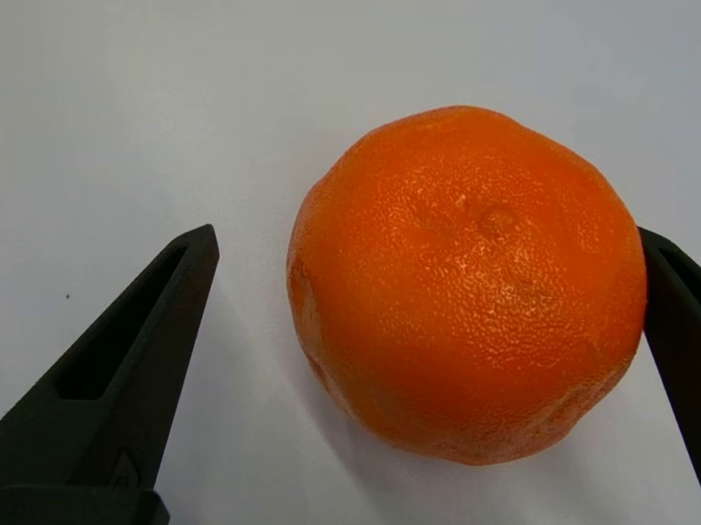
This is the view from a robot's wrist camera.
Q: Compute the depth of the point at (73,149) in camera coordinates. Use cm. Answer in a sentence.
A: Seen from the camera, the point at (73,149) lies at a depth of 18.5 cm.
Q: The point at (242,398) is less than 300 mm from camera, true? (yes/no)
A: Yes
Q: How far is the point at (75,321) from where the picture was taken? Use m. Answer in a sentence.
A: Seen from the camera, the point at (75,321) lies at a depth of 0.156 m.
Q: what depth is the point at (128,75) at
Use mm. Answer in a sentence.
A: The estimated depth of the point at (128,75) from the camera is 201 mm.
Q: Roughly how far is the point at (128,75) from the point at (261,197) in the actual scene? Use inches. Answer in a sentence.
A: The vector from the point at (128,75) to the point at (261,197) has a length of 3.0 in.
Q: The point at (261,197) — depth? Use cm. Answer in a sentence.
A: The estimated depth of the point at (261,197) from the camera is 17.7 cm.
